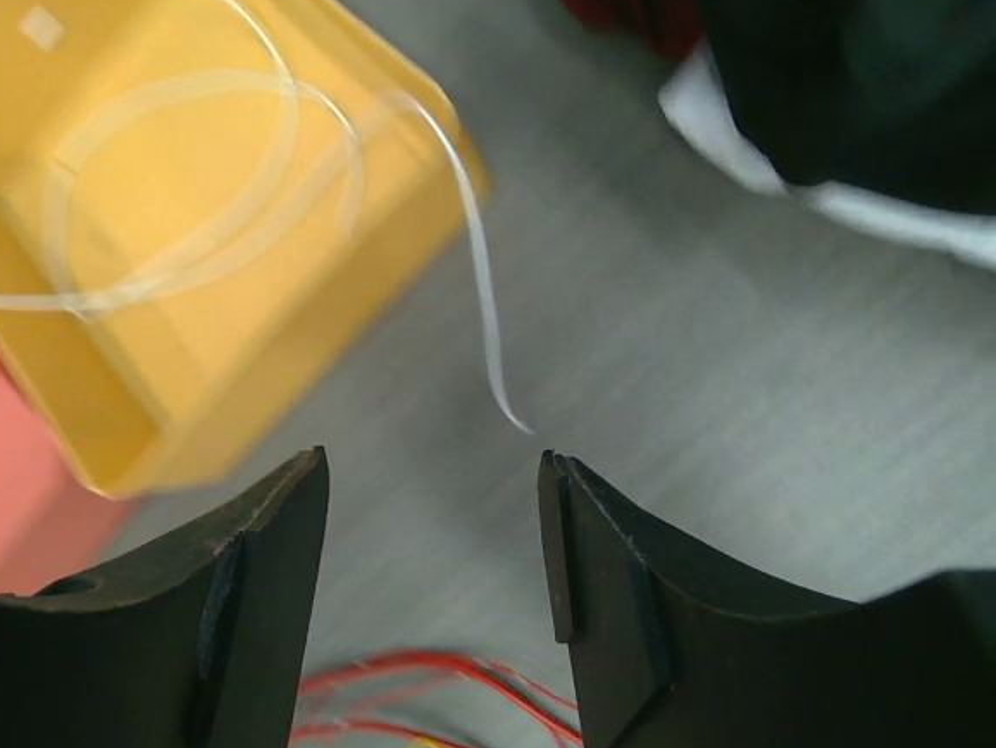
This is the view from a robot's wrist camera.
Should you shift left or right to be lined up with the black cloth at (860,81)? Reply in plain English.
To center on the black cloth, the arm must translate right.

Checking: how far is the black cloth from my camera right now? Reply in plain English.
Relative to the camera, the black cloth sits at a depth of 122 mm.

left or right of the gripper, the yellow bin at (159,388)? Reply in plain English.
In the photo, the yellow bin is found to the left of the gripper.

how much further forward from the fingertips to the yellow bin
Reply in plain English.
Counting only the direction the gripper points, the yellow bin is ahead of the jaw tips by 111 mm.

